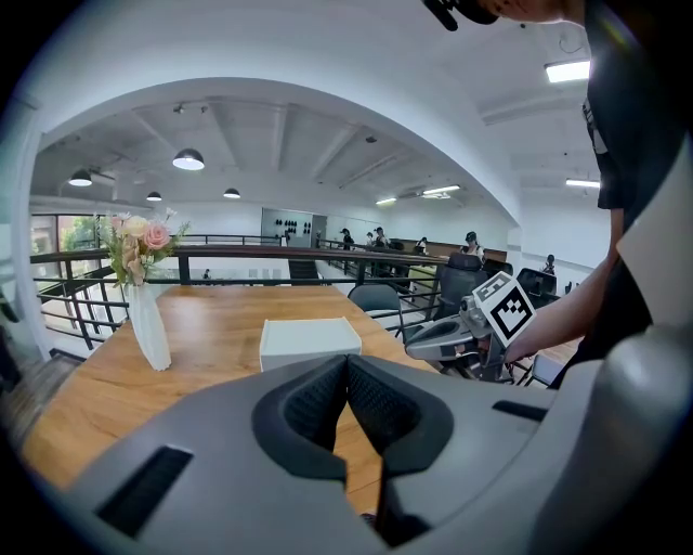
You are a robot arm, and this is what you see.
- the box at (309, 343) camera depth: 0.40 m
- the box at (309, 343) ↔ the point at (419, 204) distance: 6.49 m
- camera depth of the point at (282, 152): 4.08 m
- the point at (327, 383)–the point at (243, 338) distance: 0.52 m
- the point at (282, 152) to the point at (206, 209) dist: 3.22 m
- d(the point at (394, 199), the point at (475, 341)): 6.75 m
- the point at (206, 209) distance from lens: 4.37 m
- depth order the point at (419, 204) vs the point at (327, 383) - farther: the point at (419, 204)
